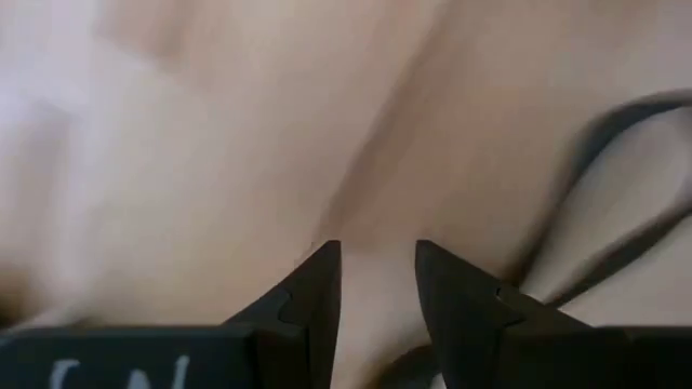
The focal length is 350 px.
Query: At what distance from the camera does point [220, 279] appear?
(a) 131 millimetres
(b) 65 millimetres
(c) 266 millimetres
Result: (a) 131 millimetres
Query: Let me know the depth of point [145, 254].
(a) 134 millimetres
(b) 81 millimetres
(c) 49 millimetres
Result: (a) 134 millimetres
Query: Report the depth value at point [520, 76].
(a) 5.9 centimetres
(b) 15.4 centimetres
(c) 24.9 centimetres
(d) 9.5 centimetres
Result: (d) 9.5 centimetres
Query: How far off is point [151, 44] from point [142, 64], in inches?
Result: 0.3 inches
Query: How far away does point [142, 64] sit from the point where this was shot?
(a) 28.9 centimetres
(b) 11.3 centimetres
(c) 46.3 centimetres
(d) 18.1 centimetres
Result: (b) 11.3 centimetres
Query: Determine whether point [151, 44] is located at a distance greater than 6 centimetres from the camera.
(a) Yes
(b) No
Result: (a) Yes
